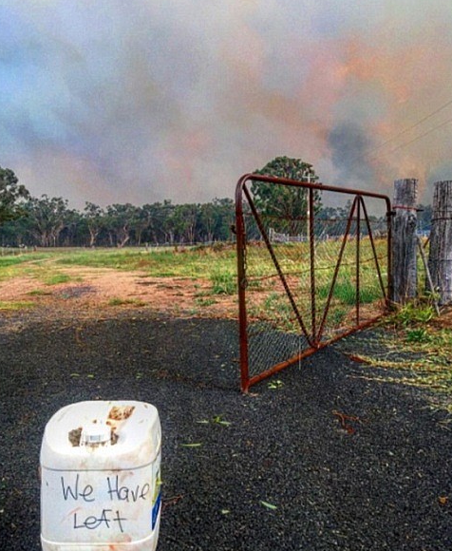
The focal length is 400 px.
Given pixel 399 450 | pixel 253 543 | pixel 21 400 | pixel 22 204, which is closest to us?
pixel 253 543

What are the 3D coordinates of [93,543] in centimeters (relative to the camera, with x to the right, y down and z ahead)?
(-42, 85, 128)

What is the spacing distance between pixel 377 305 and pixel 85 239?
218 ft

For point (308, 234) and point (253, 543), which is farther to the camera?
point (308, 234)

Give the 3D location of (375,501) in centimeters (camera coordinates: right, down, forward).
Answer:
(66, 100, 178)

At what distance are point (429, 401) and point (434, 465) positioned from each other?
84 cm

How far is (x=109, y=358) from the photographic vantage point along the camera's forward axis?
399 cm

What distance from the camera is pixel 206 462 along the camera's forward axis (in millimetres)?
2118

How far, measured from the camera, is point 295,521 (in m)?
1.67

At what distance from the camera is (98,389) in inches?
126

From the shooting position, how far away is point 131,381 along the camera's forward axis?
3340 millimetres

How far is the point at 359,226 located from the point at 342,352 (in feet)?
4.69

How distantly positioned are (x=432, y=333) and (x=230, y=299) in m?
3.85

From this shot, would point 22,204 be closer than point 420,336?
No

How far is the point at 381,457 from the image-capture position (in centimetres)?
213

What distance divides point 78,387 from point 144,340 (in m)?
1.43

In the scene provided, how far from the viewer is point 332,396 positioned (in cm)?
290

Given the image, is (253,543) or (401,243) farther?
(401,243)

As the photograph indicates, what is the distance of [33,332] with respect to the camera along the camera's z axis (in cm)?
530

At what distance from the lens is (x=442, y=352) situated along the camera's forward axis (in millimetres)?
3726

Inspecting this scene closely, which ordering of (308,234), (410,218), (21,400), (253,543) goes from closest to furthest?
(253,543) < (21,400) < (308,234) < (410,218)

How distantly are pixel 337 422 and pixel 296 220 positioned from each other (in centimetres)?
187

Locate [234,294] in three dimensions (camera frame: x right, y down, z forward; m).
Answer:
(0.16, 0.39, 8.02)
